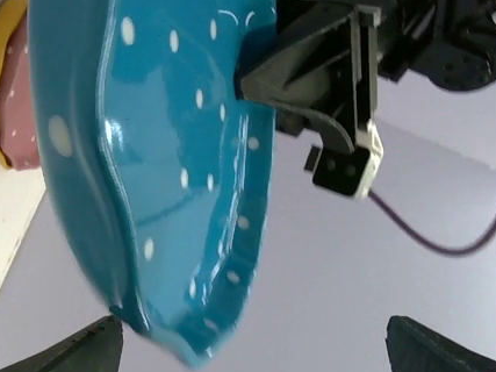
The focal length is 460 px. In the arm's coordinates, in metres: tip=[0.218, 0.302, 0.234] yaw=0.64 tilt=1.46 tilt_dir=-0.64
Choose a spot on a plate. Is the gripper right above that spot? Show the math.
Plate: at (160, 144)
Where the gripper would land: left of the picture
Gap right in the picture ≈ 0.031 m
Gap up in the picture ≈ -0.045 m
Picture right, in the arm's axes = (cos(yaw), sin(yaw)) = (cos(0.64), sin(0.64)) = (0.802, 0.597)
Picture up, in the arm's axes = (-sin(yaw), cos(yaw)) = (-0.597, 0.802)
Move = gap right × picture right + gap up × picture up = 0.031 × (0.802, 0.597) + (-0.045) × (-0.597, 0.802) = (0.052, -0.018) m
Goal = tip + move = (0.218, 0.302) + (0.052, -0.018) = (0.270, 0.284) m
Distance to move = √(0.052² + (-0.018)²) = 0.055 m
Lined up (within 0.02 m)? 0.055 ≥ 0.02, so no
